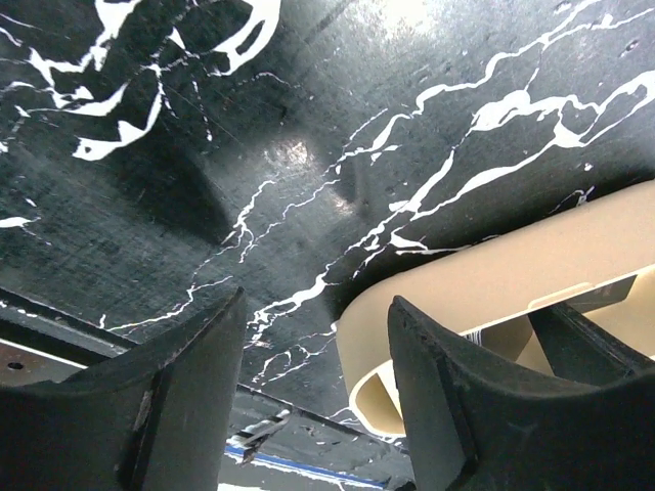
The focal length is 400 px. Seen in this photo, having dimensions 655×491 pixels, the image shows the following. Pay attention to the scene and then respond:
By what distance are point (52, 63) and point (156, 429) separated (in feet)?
0.314

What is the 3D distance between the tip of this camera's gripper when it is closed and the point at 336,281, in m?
0.038

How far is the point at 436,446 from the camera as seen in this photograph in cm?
8.4

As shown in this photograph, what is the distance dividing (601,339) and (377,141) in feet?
0.424

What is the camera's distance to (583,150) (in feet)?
0.522

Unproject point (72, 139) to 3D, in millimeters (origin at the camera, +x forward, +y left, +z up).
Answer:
(118, 74, 32)

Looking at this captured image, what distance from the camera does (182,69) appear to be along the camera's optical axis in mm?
110

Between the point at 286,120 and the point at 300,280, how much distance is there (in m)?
0.077

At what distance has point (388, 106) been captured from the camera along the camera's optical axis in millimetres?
130

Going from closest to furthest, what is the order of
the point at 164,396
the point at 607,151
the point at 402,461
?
the point at 164,396 → the point at 607,151 → the point at 402,461

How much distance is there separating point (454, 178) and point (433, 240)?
33 mm

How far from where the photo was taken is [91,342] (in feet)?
0.624

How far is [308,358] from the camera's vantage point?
0.230 m

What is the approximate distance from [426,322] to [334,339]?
0.383ft

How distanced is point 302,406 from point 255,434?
0.054 m

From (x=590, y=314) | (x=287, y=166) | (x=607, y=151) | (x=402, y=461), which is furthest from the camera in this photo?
(x=402, y=461)

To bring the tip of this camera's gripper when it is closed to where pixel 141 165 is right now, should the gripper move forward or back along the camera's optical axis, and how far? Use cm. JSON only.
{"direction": "back", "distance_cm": 2.1}

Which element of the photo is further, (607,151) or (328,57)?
(607,151)

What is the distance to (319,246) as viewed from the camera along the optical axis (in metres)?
0.168

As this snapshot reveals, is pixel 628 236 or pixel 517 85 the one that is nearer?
pixel 517 85

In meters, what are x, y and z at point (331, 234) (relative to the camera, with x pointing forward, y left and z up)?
(0.165, -0.004, 0.005)

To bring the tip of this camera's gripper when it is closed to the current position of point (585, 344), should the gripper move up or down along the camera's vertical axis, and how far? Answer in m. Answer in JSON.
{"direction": "down", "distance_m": 0.023}

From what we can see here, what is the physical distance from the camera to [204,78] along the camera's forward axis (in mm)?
113

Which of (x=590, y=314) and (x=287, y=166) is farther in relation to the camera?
(x=590, y=314)

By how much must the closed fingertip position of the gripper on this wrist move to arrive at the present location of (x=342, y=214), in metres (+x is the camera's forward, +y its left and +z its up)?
(0.009, -0.011, 0.032)

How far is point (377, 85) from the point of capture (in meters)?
0.124

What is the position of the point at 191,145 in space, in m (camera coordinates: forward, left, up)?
(0.127, 0.041, 0.032)
